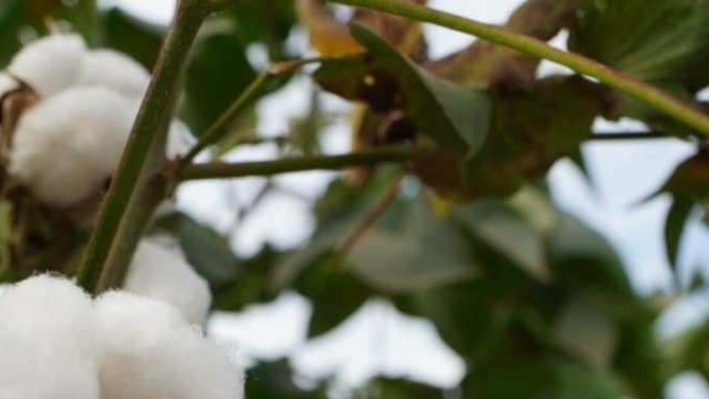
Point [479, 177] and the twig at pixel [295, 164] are 2.0 inches apart.
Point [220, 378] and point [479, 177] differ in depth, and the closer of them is point [220, 378].
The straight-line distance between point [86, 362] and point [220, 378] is 1.1 inches.
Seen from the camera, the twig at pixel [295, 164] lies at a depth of 16.2 inches.
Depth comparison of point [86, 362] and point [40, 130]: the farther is point [40, 130].
